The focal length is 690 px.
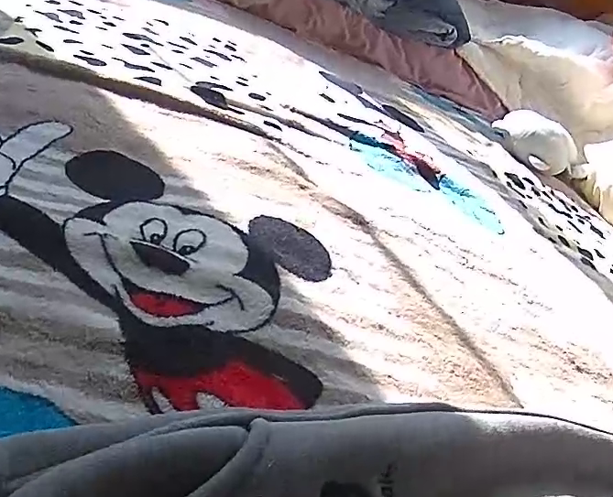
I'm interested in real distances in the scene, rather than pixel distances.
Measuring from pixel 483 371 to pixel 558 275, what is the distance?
11.90 inches

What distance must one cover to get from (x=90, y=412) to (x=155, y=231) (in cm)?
14.6

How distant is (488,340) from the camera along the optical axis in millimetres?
441

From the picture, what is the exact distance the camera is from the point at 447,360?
1.267 ft

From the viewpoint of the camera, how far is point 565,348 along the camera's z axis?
19.82 inches

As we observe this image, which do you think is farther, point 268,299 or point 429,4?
point 429,4

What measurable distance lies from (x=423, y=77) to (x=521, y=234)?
1.991ft

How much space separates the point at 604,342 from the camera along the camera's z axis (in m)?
0.58

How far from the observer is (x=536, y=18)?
1.57m

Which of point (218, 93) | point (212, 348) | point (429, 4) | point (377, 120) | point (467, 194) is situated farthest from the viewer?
point (429, 4)

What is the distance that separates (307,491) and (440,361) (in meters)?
0.18

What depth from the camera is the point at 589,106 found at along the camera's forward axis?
1.28 meters

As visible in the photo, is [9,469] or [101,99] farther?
[101,99]

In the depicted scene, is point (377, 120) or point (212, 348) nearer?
point (212, 348)

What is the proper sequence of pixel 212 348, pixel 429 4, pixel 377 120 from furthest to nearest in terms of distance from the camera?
pixel 429 4 > pixel 377 120 > pixel 212 348

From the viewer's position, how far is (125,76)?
561mm

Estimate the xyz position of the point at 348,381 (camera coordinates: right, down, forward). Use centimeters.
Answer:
(2.1, 6.1, 31.8)

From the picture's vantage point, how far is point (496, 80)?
4.355 ft

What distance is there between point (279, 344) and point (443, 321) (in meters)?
0.15

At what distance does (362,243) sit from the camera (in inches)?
18.12

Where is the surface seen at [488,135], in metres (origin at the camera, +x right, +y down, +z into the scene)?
(0.315, -0.197, 1.132)

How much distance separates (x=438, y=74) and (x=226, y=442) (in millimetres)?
1167

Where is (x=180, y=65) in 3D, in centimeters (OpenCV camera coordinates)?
(-11.9, -18.5, 66.2)
